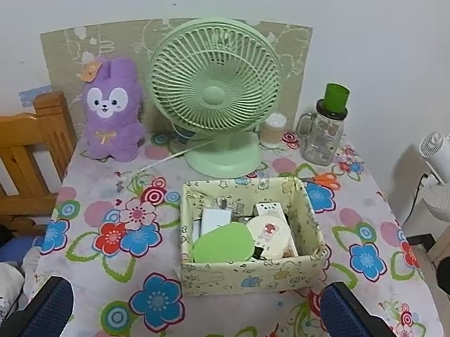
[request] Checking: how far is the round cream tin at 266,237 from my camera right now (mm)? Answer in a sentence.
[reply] The round cream tin at 266,237 appears at a camera distance of 432 mm.
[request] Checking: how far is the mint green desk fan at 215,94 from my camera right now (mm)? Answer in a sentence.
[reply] The mint green desk fan at 215,94 appears at a camera distance of 436 mm.
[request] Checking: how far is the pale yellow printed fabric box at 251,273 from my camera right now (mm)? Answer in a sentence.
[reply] The pale yellow printed fabric box at 251,273 appears at a camera distance of 382 mm.
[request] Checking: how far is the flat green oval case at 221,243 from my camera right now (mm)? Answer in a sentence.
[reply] The flat green oval case at 221,243 appears at a camera distance of 440 mm.
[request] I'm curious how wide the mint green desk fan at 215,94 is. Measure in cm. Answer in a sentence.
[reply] Measured across, the mint green desk fan at 215,94 comes to 21.5 cm.
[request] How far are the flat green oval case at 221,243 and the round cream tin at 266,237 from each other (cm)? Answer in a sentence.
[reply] Taking depth into account, the flat green oval case at 221,243 and the round cream tin at 266,237 are 6.7 cm apart.
